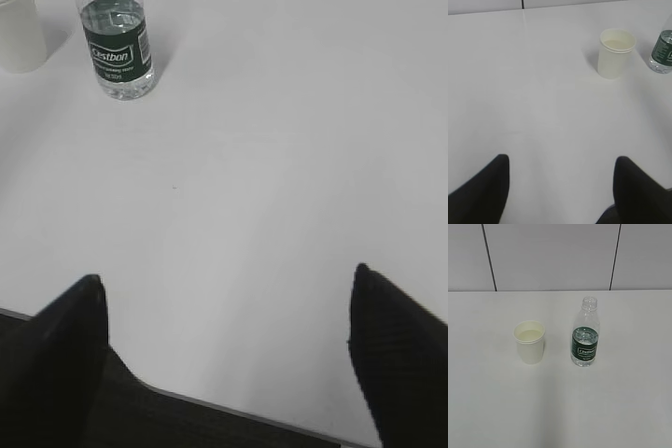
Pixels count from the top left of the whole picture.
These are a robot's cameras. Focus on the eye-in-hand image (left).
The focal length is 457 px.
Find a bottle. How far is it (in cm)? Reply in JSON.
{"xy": [118, 47], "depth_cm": 42.1}
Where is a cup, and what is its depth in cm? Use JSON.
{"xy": [13, 38], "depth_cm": 46.0}
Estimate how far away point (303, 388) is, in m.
0.316
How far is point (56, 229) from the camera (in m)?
0.385
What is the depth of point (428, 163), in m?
0.429
